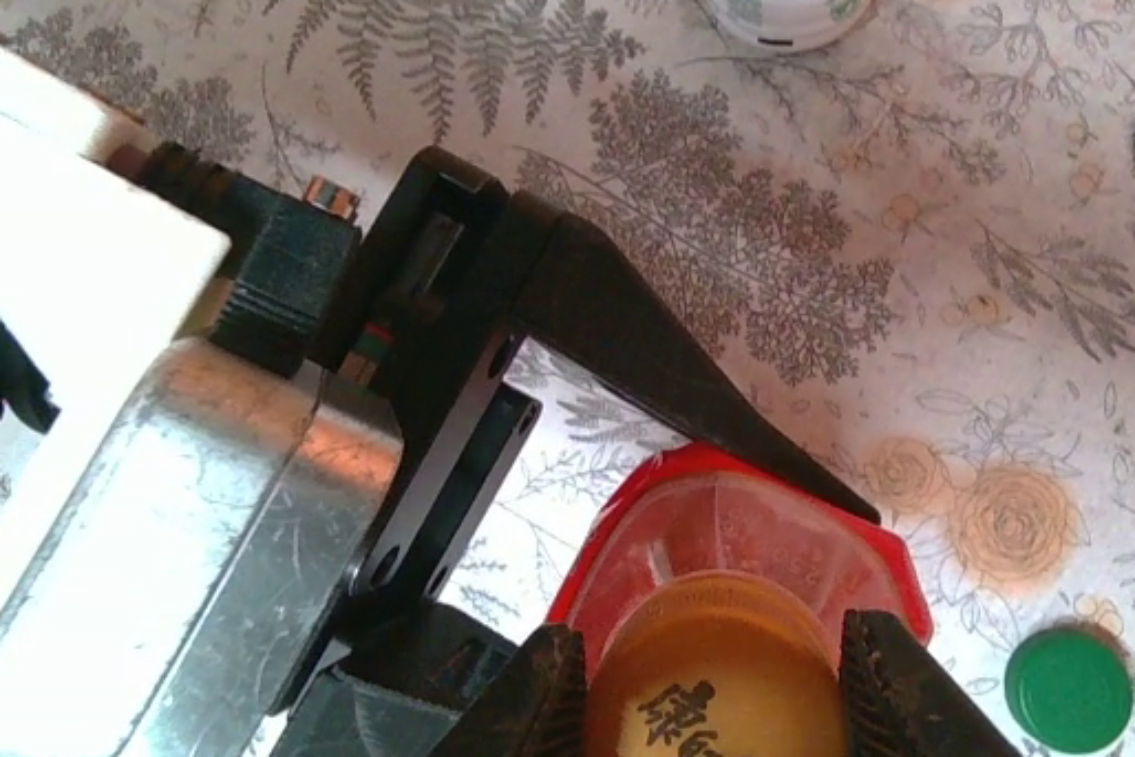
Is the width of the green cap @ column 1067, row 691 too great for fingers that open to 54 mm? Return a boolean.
false
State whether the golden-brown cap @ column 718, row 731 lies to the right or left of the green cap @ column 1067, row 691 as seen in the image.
left
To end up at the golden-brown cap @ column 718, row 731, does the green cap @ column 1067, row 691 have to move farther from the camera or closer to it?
closer
